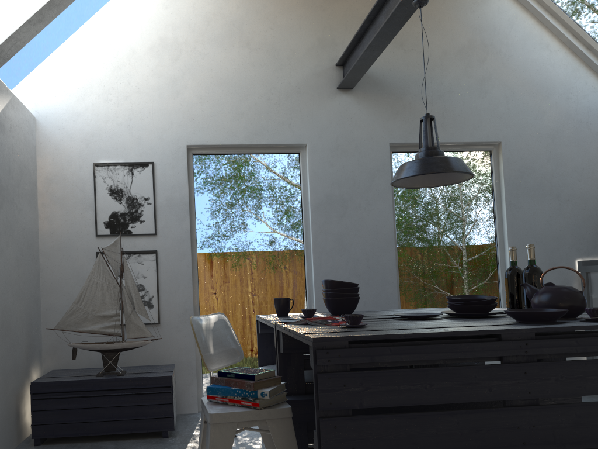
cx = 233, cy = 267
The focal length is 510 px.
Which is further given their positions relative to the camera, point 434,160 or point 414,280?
point 414,280

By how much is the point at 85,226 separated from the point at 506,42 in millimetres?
3870

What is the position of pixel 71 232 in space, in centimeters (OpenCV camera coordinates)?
(-128, -28, 399)

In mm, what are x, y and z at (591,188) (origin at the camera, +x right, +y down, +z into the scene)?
(3058, -681, 4377)

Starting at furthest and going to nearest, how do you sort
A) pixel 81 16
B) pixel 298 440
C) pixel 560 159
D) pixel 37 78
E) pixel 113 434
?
pixel 81 16, pixel 560 159, pixel 37 78, pixel 113 434, pixel 298 440

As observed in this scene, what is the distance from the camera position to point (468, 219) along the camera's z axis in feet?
14.3

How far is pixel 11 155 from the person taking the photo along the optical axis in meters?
3.42

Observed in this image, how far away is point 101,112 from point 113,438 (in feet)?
8.06

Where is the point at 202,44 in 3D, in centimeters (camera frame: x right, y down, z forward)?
(-25, -181, 414)

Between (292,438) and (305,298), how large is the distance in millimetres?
2281

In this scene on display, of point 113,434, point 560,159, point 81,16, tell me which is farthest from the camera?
point 81,16

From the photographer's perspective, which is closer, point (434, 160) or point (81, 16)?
point (434, 160)

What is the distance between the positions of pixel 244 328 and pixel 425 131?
6.88 feet

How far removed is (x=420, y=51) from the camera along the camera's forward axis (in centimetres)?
429

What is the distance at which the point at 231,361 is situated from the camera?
3201 millimetres

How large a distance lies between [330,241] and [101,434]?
7.43ft

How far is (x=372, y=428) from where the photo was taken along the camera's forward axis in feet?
5.79

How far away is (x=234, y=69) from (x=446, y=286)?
2.51 m

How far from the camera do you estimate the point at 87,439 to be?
3.39 metres

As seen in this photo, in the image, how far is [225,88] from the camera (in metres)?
4.14

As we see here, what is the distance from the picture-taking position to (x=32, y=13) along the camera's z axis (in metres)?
3.04

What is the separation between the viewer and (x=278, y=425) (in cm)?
200
